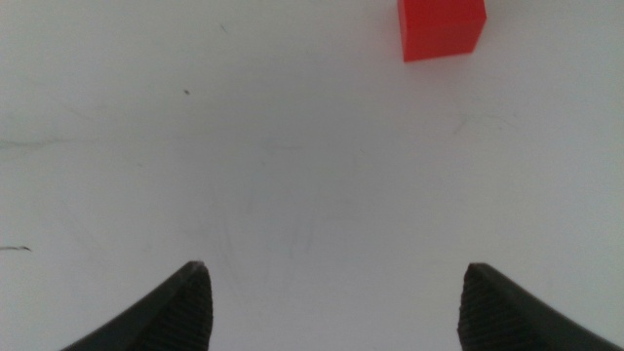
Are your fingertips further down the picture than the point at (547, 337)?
no
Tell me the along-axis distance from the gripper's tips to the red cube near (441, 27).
7.8 inches
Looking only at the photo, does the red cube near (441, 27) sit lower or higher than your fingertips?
higher
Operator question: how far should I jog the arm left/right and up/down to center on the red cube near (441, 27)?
right by 2.9 inches; up by 2.4 inches
